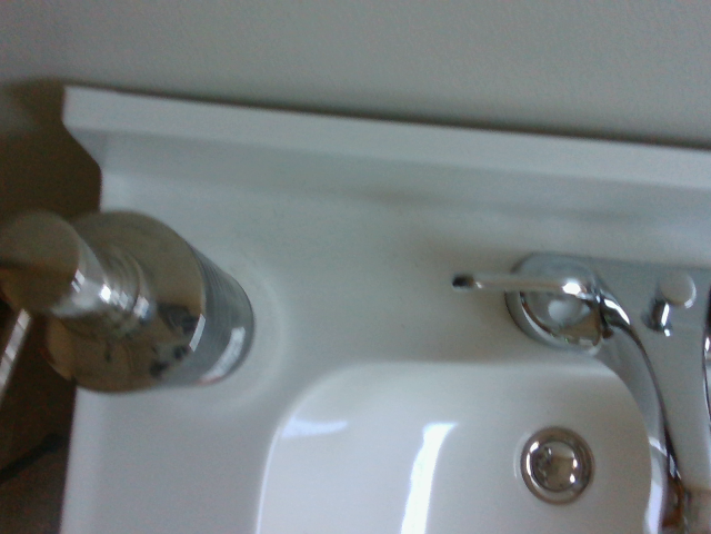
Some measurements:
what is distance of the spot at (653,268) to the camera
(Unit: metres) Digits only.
0.375
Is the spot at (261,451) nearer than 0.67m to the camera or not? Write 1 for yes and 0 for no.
1
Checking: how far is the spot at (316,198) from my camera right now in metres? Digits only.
0.379
